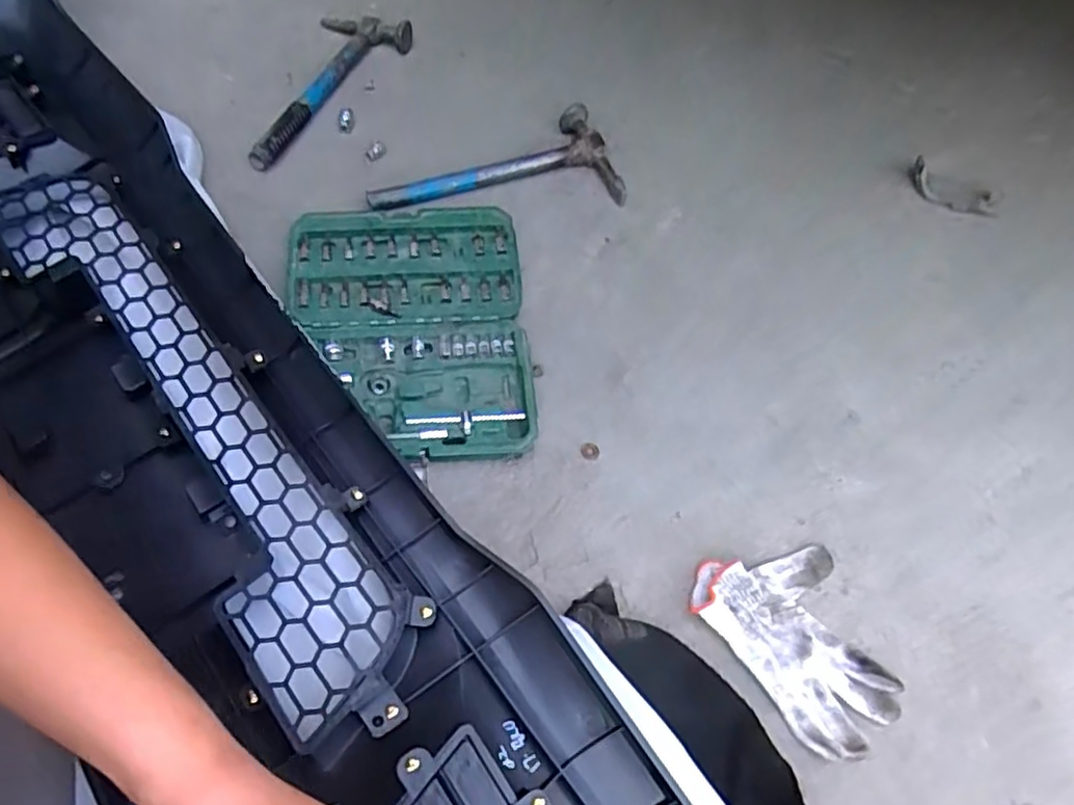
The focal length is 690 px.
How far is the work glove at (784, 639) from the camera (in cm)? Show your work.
Opposite edges: (706, 561), (866, 755)
Actual span ≈ 21.0 cm
Span in pixels = sqrt((866 - 706)^2 + (755 - 561)^2) = 251 px
Distance = focal length * actual span / span in pixels = 690 * 21.0 / 251 = 57.7 cm
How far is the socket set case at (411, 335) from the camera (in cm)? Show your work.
Opposite edges: (418, 208), (418, 463)
Actual span ≈ 25.2 cm
Span in pixels = 463 - 208 = 255 px
Distance = focal length * actual span / span in pixels = 690 * 25.2 / 255 = 68.2 cm
